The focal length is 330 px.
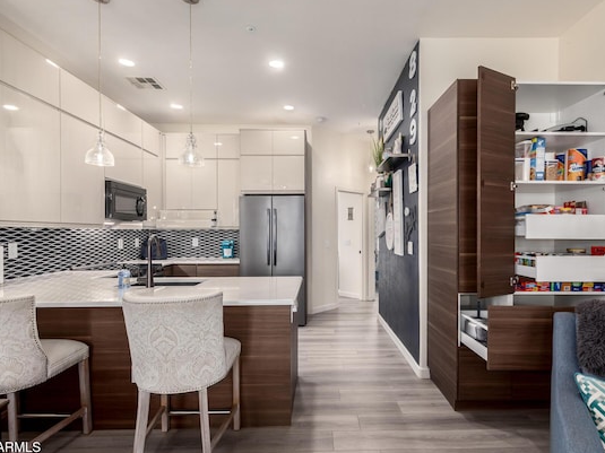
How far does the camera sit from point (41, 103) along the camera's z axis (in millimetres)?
2581

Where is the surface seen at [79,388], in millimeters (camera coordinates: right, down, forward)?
(-1426, 1042, 2220)

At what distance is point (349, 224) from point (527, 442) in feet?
15.1

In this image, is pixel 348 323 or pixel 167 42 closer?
pixel 167 42

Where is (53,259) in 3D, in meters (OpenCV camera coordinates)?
(-2.40, 0.32, 3.37)

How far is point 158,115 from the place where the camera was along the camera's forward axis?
4.76m

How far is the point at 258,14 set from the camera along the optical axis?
253cm

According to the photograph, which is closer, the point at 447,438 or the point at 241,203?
the point at 447,438

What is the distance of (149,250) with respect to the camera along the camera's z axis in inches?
87.0

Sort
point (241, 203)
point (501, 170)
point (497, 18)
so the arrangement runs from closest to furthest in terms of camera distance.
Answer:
point (501, 170)
point (497, 18)
point (241, 203)

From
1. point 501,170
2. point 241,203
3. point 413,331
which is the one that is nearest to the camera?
point 501,170

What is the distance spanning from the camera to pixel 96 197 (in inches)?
126

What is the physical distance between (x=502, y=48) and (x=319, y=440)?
341cm

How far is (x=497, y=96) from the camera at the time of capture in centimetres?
197

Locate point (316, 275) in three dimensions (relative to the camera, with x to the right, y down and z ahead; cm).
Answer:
(23, 76, 518)

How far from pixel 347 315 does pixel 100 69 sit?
170 inches

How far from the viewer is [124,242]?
14.9 ft

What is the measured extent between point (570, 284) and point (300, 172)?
324 cm

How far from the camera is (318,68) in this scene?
3334 millimetres

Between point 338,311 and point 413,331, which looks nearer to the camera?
point 413,331

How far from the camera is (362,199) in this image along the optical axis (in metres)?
5.97

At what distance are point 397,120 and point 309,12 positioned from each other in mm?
1463

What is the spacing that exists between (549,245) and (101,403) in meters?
3.39
